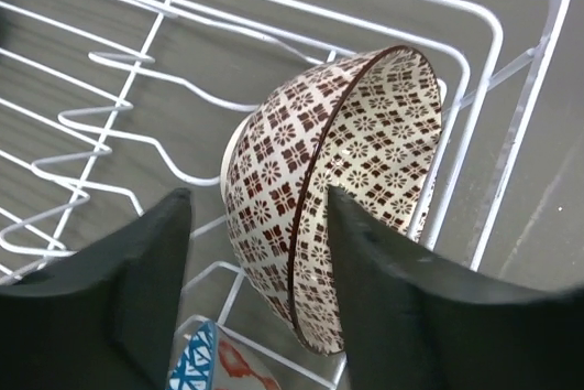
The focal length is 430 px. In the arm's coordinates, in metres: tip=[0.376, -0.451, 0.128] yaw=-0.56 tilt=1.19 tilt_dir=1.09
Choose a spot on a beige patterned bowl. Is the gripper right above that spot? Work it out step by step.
Beige patterned bowl: at (322, 122)
Spot straight below the gripper: (256, 198)
Offset right in the picture: about 0.025 m
Offset up in the picture: about 0.016 m
Picture right, in the arm's axes = (cos(yaw), sin(yaw)) = (cos(-0.56), sin(-0.56)) = (0.847, -0.531)
Picture up, in the arm's axes = (-sin(yaw), cos(yaw)) = (0.531, 0.847)
Move = offset right * picture right + offset up * picture up = 0.025 * (0.847, -0.531) + 0.016 * (0.531, 0.847) = (0.030, 0.000) m
New position = tip + move = (0.376, -0.451) + (0.030, 0.000) = (0.406, -0.451) m
Distance to move = sqrt(0.030^2 + 0.000^2) = 0.030 m
Lined up (within 0.02 m)? 0.030 >= 0.02, so no
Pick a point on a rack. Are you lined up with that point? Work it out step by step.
Rack: at (166, 7)
Spot straight below the gripper: (256, 198)
Offset right in the picture: about -0.077 m
Offset up in the picture: about 0.144 m
Picture right, in the arm's axes = (cos(yaw), sin(yaw)) = (cos(-0.56), sin(-0.56)) = (0.847, -0.531)
Picture up, in the arm's axes = (-sin(yaw), cos(yaw)) = (0.531, 0.847)
Move = offset right * picture right + offset up * picture up = -0.077 * (0.847, -0.531) + 0.144 * (0.531, 0.847) = (0.011, 0.163) m
New position = tip + move = (0.376, -0.451) + (0.011, 0.163) = (0.387, -0.288) m
Distance to move = sqrt(0.011^2 + 0.163^2) = 0.163 m
Lined up (within 0.02 m)? 0.163 >= 0.02, so no
